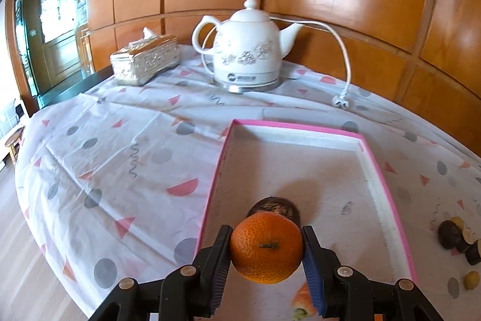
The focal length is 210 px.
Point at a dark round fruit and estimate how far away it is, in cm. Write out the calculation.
Pixel: (283, 206)
Edges: (253, 205), (299, 214)
Span in pixels = sqrt((299 - 253)**2 + (214 - 205)**2) = 47 px
Real span ~ 4.2 cm
Depth = focal length * real span / span in pixels = 210 * 4.2 / 47 = 18.8 cm
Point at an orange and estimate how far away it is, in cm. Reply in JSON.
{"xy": [266, 248], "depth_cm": 9.0}
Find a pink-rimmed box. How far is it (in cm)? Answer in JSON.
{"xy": [328, 170], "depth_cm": 25.9}
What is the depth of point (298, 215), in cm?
18.5
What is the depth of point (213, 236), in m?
0.178
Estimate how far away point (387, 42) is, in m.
0.338
